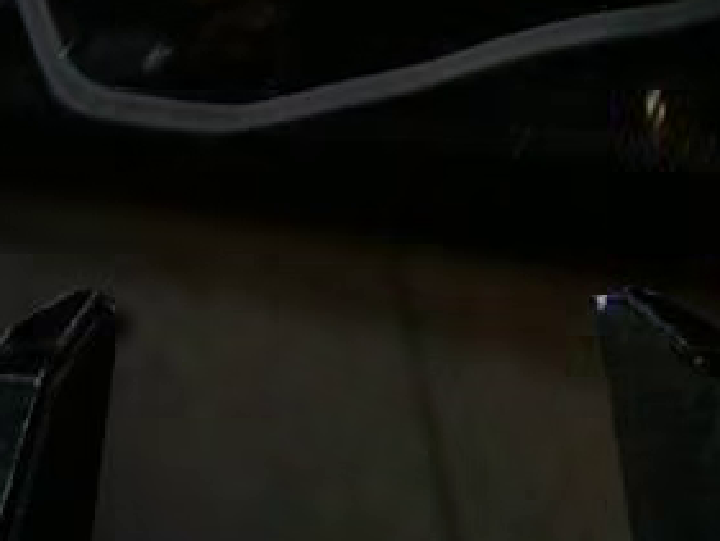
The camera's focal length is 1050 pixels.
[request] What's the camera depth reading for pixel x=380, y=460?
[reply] The depth is 52.0 cm.
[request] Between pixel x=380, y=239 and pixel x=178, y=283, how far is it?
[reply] About 14.1 cm.
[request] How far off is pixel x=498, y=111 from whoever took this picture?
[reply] Close to 35.0 cm.
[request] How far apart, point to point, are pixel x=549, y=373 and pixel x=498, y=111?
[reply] I'd say 12.3 cm.
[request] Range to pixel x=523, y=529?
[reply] Its depth is about 48.6 cm.
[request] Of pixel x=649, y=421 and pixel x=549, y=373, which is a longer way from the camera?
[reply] It would be pixel x=549, y=373.
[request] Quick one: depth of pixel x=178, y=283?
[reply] Maybe 53.1 cm.
